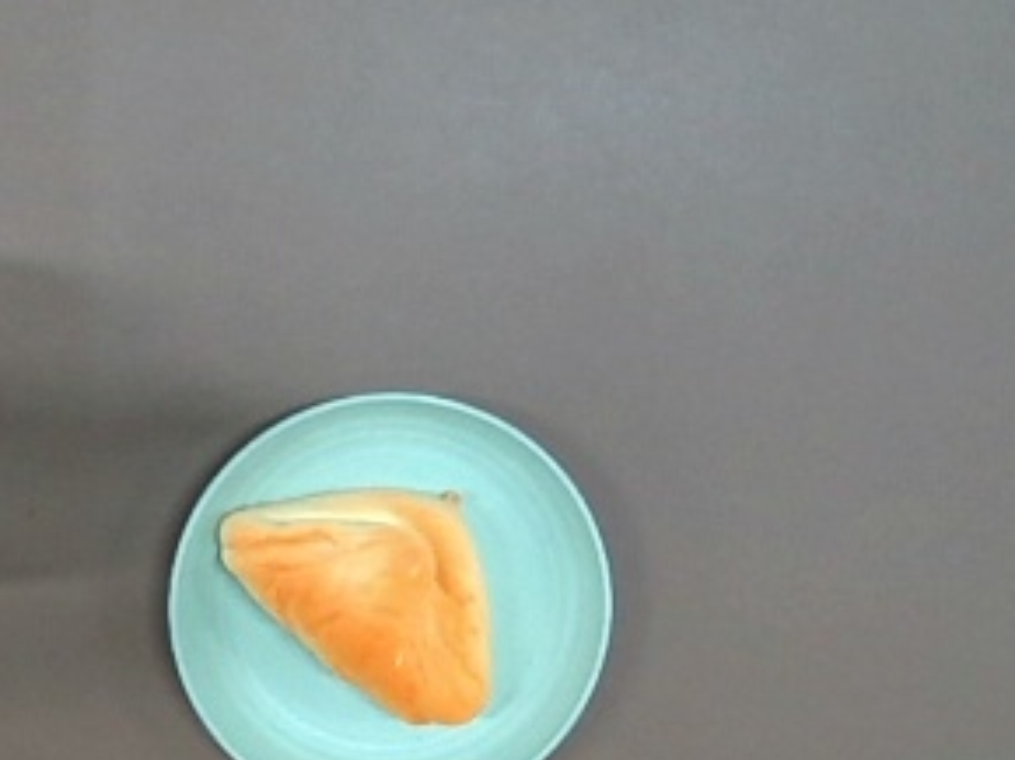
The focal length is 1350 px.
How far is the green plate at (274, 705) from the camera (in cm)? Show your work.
Physical span ≈ 19.9 cm
Edge pixels: (238, 759), (544, 452)
Apparent span = √((544 − 238)² + (759 − 452)²) = 433 px
Depth = focal length × physical span ÷ apparent span = 1350 × 19.9 ÷ 433 = 62.0 cm
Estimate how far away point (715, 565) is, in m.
0.634
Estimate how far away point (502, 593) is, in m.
0.625
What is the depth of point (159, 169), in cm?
60.0
